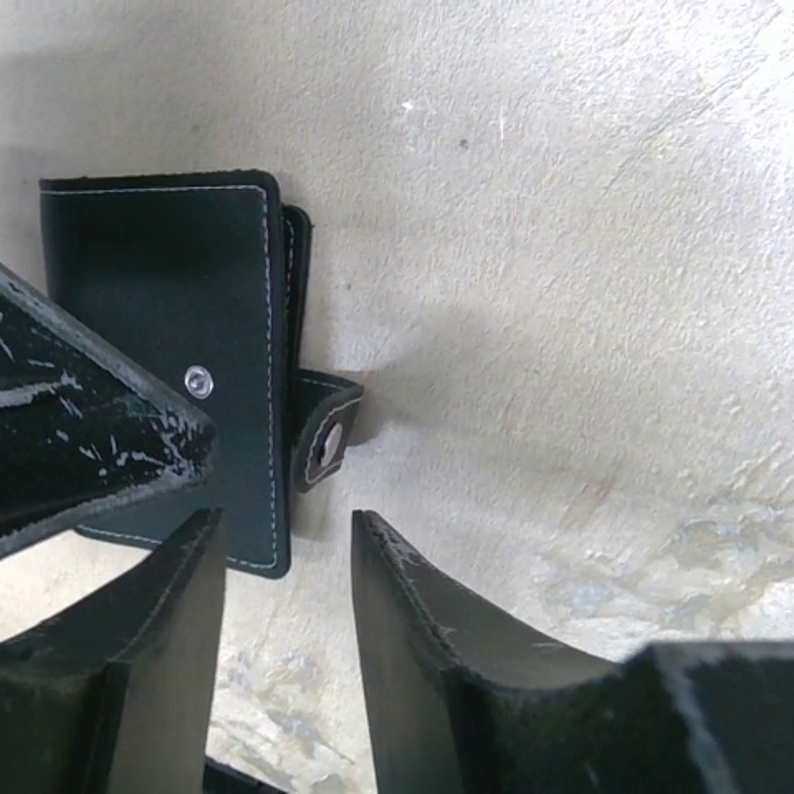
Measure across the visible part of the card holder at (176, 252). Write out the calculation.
True size ≈ 10.3 cm
Edge pixels: (184, 176), (235, 568)
Apparent size = √((235 - 184)² + (568 - 176)²) = 395 px
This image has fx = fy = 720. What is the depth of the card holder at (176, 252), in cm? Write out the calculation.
Depth = focal length × true size / apparent size = 720 × 10.3 / 395 = 18.8 cm
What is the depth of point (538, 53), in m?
0.145
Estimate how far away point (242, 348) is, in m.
0.177
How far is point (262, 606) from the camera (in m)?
0.219
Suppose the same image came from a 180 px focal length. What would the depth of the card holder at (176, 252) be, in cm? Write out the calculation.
Depth = focal length × true size / apparent size = 180 × 10.3 / 395 = 4.7 cm
